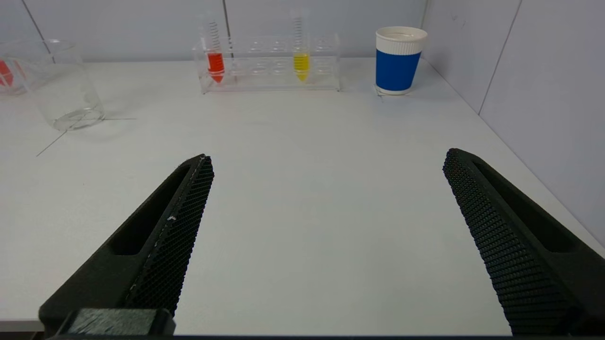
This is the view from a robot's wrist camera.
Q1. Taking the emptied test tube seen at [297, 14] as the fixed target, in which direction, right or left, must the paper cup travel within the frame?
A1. Left.

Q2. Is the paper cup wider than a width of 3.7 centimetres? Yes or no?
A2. Yes.

